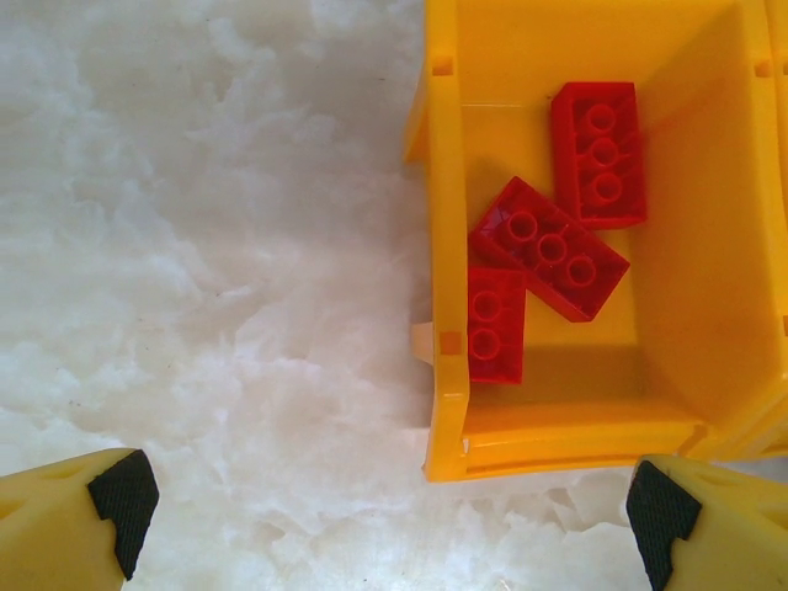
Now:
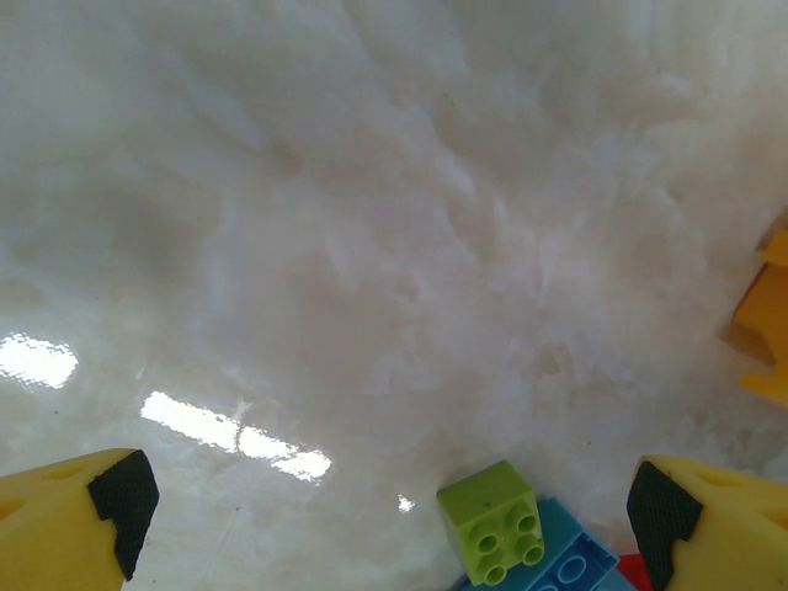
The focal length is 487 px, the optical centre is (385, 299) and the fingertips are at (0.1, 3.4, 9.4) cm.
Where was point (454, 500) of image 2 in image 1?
out of view
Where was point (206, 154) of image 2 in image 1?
out of view
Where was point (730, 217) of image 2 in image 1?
[363, 338]
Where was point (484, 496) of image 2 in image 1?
out of view
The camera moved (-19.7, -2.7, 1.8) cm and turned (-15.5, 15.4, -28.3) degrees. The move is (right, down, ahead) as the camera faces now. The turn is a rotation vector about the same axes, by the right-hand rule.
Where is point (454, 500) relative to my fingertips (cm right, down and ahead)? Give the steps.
In image 1: out of view, so can't triangulate
Depth ≈ 18.0 cm
Right of the camera = (x − centre x) × depth ÷ focal length = (454 − 385) × 18.0 ÷ 487 = 2.6 cm
Down from the camera = (y − centre y) × depth ÷ focal length = (500 − 299) × 18.0 ÷ 487 = 7.4 cm
Offset = (right, down, depth) − fingertips = (2.6, 7.4, 18.0) − (0.1, 3.4, 9.4) = (2.5, 4.0, 8.6) cm
Between the fingers? no
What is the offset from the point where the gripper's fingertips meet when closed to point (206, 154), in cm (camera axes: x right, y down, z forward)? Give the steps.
In image 1: out of view, so can't triangulate
Depth ≈ 12.7 cm
Right of the camera = (x − centre x) × depth ÷ focal length = (206 − 385) × 12.7 ÷ 487 = -4.7 cm
Down from the camera = (y − centre y) × depth ÷ focal length = (154 − 299) × 12.7 ÷ 487 = -3.8 cm
Offset = (right, down, depth) − fingertips = (-4.7, -3.8, 12.7) − (0.1, 3.4, 9.4) = (-4.8, -7.2, 3.3) cm
Between the fingers? no
